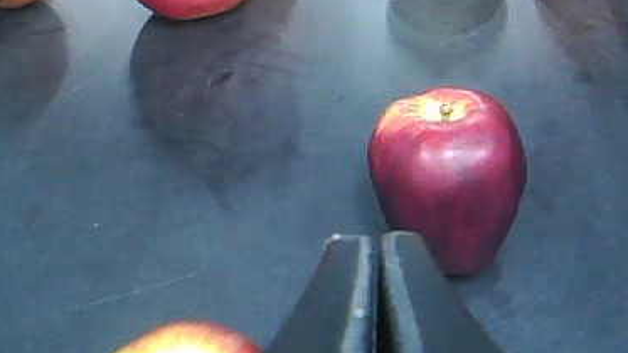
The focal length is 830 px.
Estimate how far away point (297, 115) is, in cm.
51.0
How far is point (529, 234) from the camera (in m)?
0.420
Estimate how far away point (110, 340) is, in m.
0.377
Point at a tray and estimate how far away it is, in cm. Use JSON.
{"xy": [138, 170], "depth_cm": 46.7}
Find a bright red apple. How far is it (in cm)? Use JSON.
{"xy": [445, 145], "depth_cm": 36.4}
